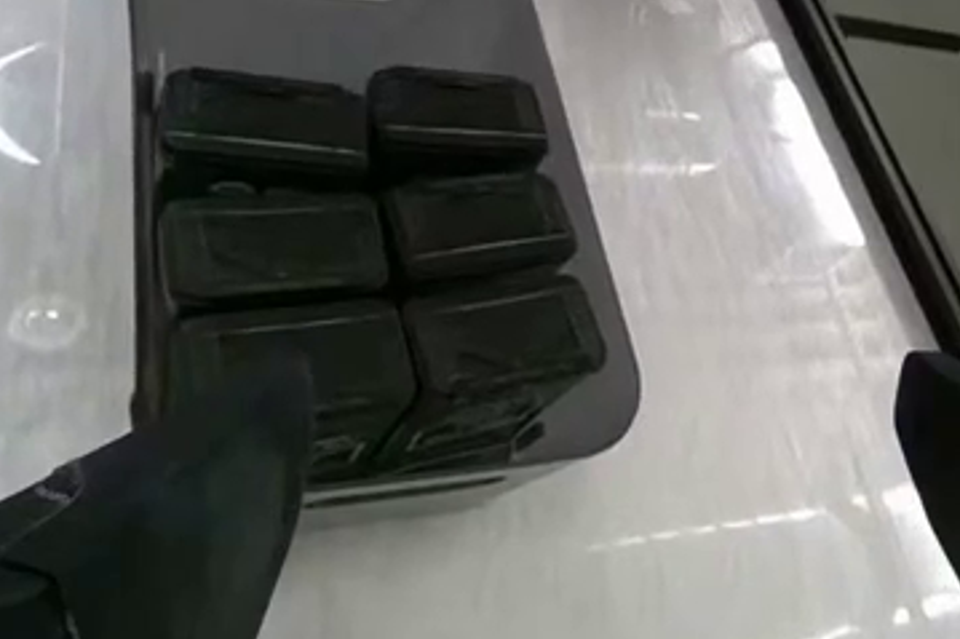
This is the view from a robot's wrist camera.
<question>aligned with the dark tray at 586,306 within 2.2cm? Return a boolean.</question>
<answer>false</answer>
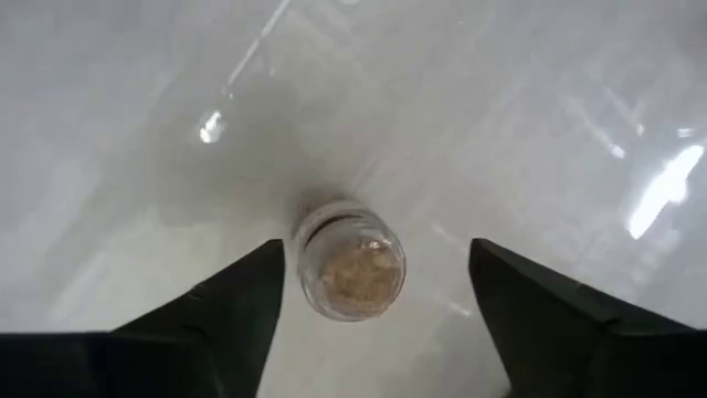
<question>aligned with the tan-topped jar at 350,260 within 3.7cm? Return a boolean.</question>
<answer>true</answer>
